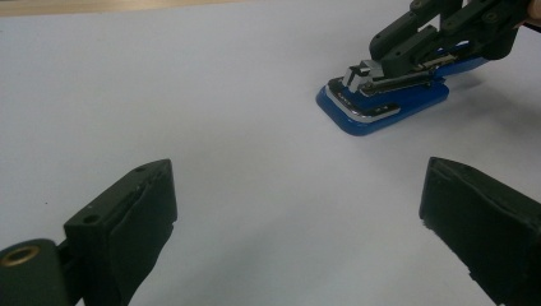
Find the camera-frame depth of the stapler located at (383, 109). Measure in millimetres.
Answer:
~222 millimetres.
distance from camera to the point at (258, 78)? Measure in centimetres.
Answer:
~25.5 centimetres.
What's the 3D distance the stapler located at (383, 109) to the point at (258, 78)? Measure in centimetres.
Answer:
~11.2 centimetres.
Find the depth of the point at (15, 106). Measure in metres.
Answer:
~0.191 metres.
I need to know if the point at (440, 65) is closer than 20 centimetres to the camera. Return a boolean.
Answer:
False
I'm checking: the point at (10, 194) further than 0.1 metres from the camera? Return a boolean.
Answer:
True
